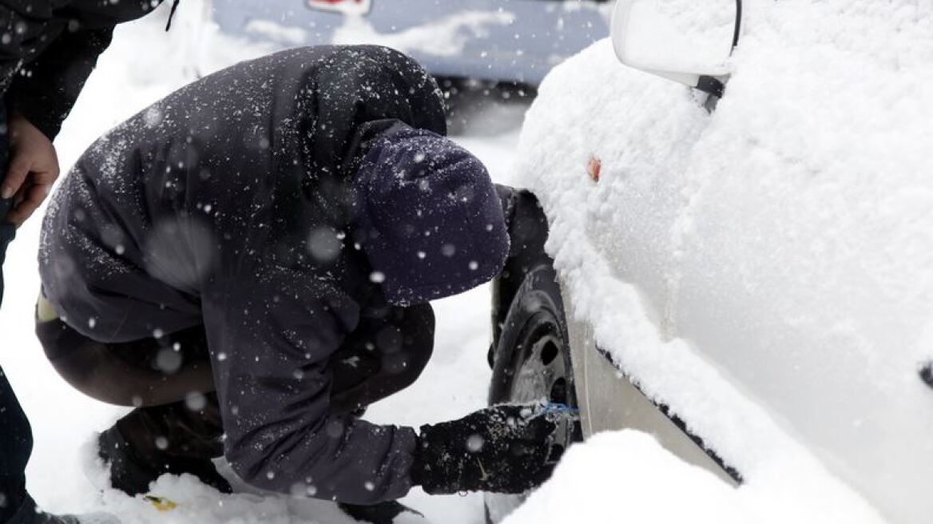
(1) how far apart the dark boot seen at x=163, y=446 and the dark trousers seen at x=190, y=380
Round it.
Solution: 0.2 metres.
(2) Is the black glove more than 0.08 metres wide, edge to edge? Return a boolean.
Solution: True
(3) Give an estimate of the overall length of the wheel rim. Round it.
Solution: 0.4 metres.
(4) How far does the camera sit from the crouching person? Round it.
Solution: 2.1 metres.
(5) Test: the dark boot seen at x=163, y=446 width greater than 0.06 metres? Return a boolean.
Solution: True
(6) What's the distance to the dark trousers seen at x=190, y=380 from the camera position? Round it.
Solution: 2.6 metres.
